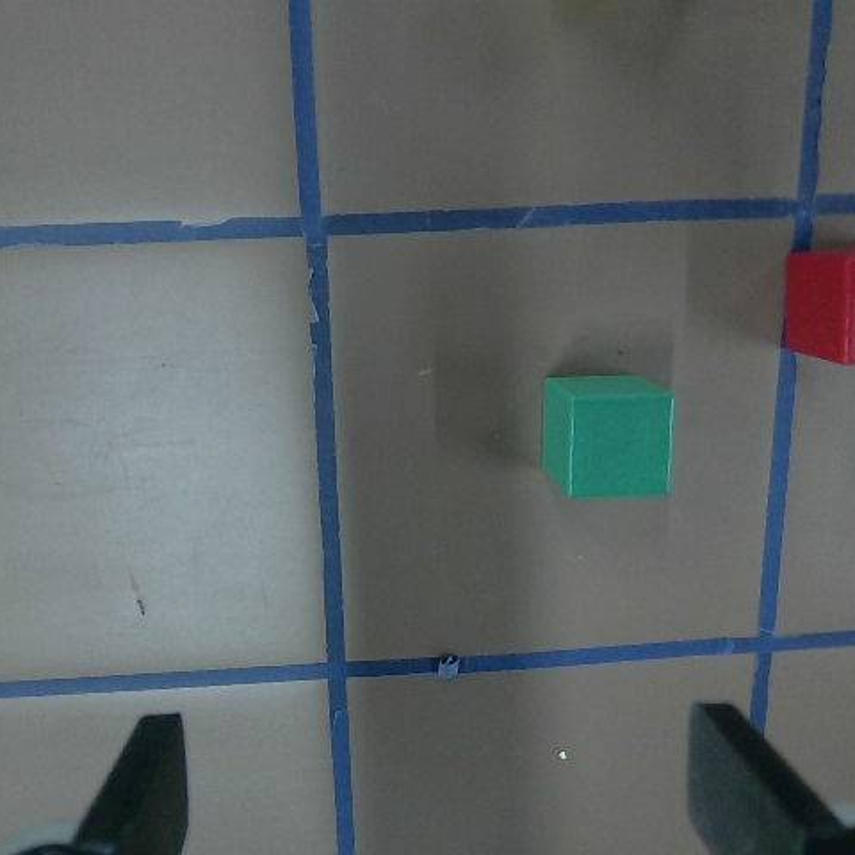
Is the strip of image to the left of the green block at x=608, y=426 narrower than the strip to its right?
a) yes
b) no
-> b
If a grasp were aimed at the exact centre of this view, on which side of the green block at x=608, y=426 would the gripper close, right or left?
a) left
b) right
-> a
